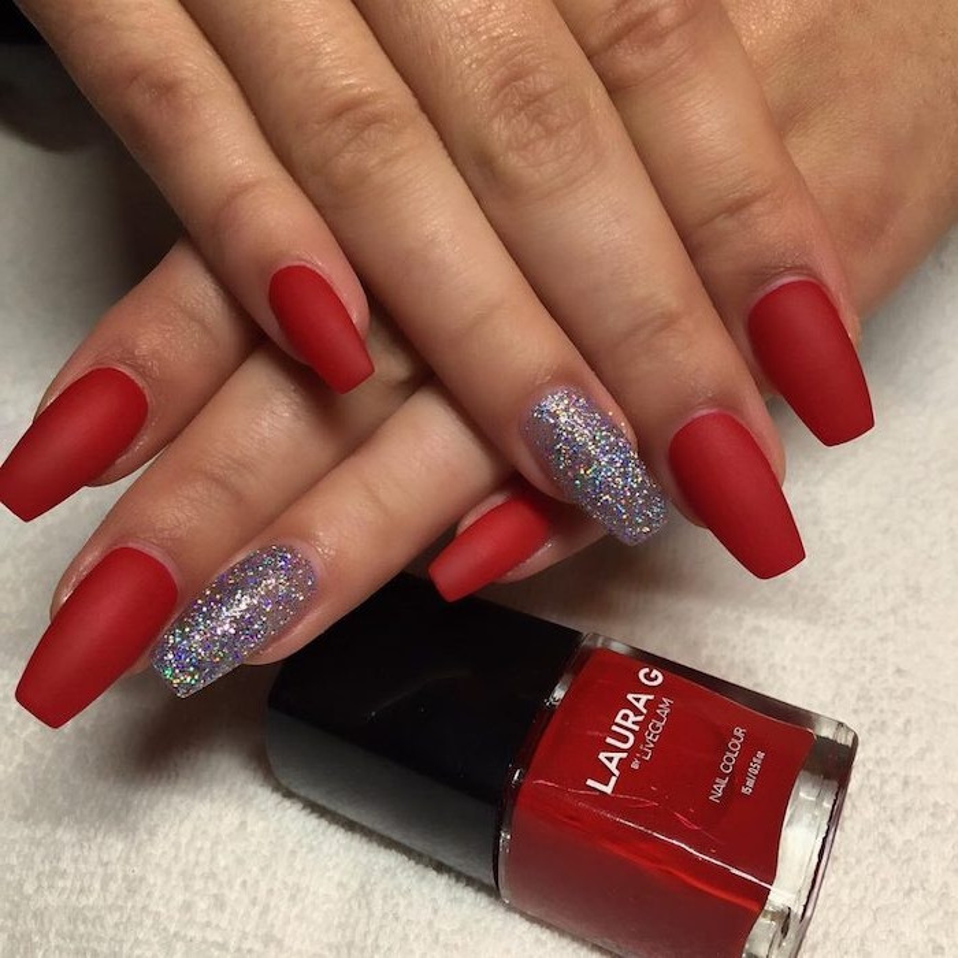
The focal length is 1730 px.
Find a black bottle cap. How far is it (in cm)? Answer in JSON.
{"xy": [418, 717], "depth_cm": 18.6}
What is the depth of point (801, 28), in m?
0.202
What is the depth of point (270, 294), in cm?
18.3
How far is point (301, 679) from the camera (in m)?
0.190
